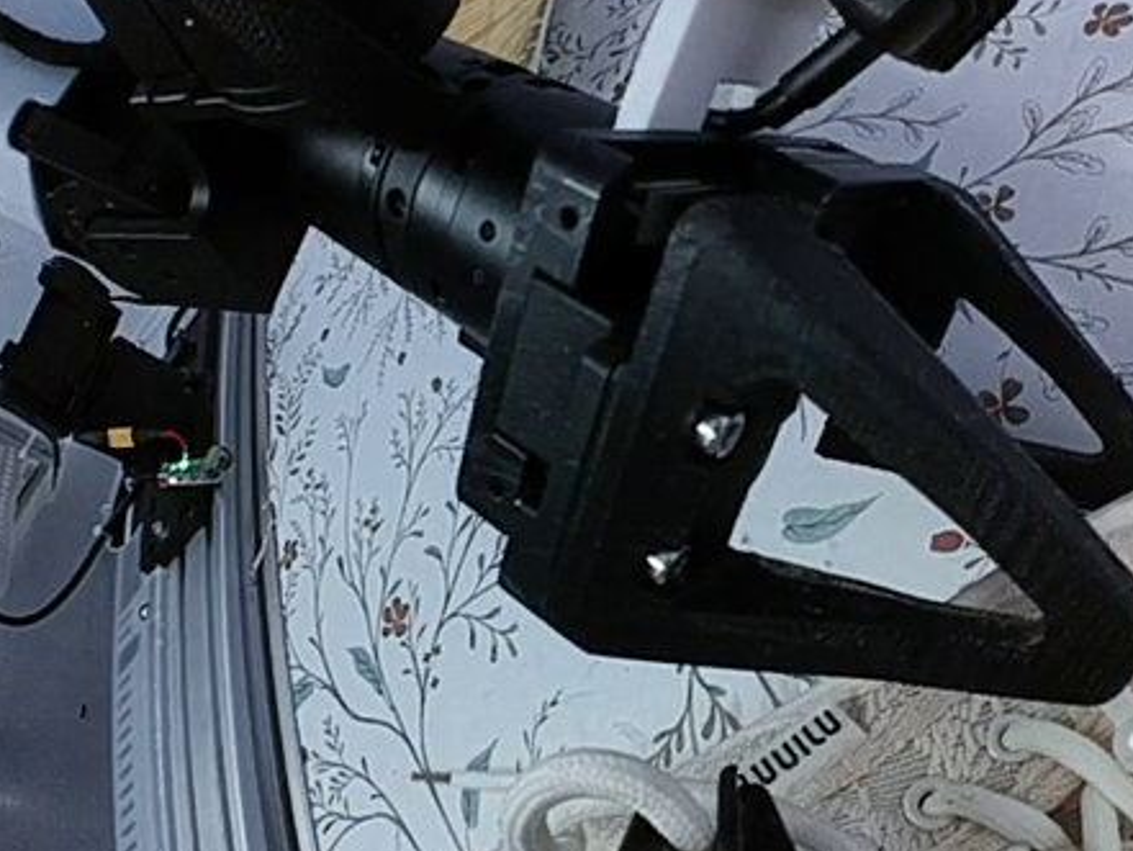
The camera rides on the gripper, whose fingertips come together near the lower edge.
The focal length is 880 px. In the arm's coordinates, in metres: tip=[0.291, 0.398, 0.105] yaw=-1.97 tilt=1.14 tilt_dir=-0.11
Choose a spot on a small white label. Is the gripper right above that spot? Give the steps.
Small white label: at (825, 734)
Where the gripper would land: (831, 833)
Gap right in the picture ~ -0.002 m
Gap up in the picture ~ 0.018 m
Picture right, in the arm's axes = (cos(yaw), sin(yaw)) = (cos(-1.97), sin(-1.97)) = (-0.389, -0.921)
Picture up, in the arm's axes = (-sin(yaw), cos(yaw)) = (0.921, -0.389)
Move = gap right * picture right + gap up * picture up = -0.002 * (-0.389, -0.921) + 0.018 * (0.921, -0.389) = (0.017, -0.005) m
Target = tip + move = (0.291, 0.398) + (0.017, -0.005) = (0.308, 0.393) m
Length of the move = sqrt(0.017**2 + (-0.005)**2) = 0.018 m
Lined up (within 0.02 m)? 0.018 < 0.02, so yes
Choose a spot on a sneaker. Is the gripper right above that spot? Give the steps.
Sneaker: at (933, 839)
Where the gripper would land: (831, 833)
Gap right in the picture ~ 0.015 m
Gap up in the picture ~ -0.002 m
Picture right, in the arm's axes = (cos(yaw), sin(yaw)) = (cos(-1.97), sin(-1.97)) = (-0.389, -0.921)
Picture up, in the arm's axes = (-sin(yaw), cos(yaw)) = (0.921, -0.389)
Move = gap right * picture right + gap up * picture up = 0.015 * (-0.389, -0.921) + (-0.002) * (0.921, -0.389) = (-0.008, -0.013) m
Target = tip + move = (0.291, 0.398) + (-0.008, -0.013) = (0.283, 0.385) m
Length of the move = sqrt((-0.008)**2 + (-0.013)**2) = 0.015 m
Lined up (within 0.02 m)? 0.015 < 0.02, so yes
